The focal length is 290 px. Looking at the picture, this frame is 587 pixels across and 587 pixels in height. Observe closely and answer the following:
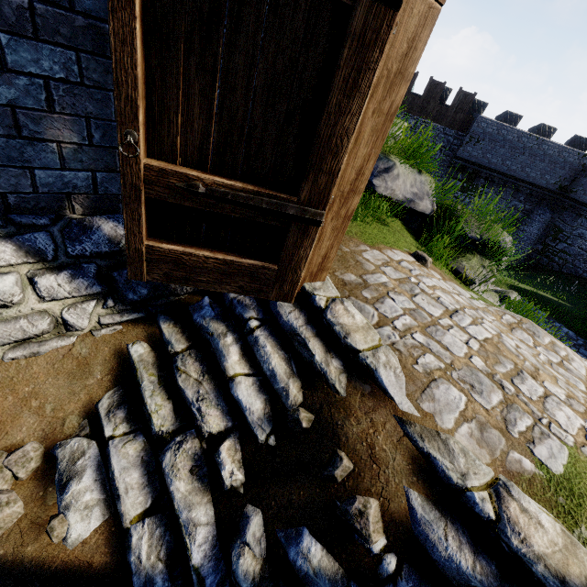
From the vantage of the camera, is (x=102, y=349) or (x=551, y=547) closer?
(x=551, y=547)

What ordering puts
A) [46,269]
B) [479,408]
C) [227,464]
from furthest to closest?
[479,408], [46,269], [227,464]

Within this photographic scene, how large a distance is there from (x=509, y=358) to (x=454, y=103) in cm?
2245

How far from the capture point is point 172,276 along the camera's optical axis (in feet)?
7.57

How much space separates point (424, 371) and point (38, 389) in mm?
3101

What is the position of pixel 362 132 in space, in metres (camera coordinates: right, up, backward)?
(0.49, 1.14, -2.07)

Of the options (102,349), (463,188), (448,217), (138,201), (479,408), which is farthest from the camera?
(463,188)

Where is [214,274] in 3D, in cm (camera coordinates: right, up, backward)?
(-63, 15, -233)

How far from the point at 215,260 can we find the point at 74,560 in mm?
2077

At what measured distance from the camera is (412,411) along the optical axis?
86.8 inches

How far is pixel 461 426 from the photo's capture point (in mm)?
2219

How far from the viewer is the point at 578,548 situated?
1.71 meters

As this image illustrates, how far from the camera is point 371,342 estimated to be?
2621 mm

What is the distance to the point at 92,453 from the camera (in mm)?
2146

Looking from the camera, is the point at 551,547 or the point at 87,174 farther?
the point at 87,174

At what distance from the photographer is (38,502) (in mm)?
1942

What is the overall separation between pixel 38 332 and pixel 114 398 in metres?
0.75

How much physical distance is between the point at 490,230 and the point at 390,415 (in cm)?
529

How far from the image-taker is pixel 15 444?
6.85 feet

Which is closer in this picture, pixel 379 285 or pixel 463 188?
pixel 379 285

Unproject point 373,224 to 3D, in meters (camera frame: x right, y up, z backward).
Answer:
(1.41, 1.21, -5.14)

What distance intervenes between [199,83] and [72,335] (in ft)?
7.11

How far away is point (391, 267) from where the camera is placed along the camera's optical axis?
12.7 ft
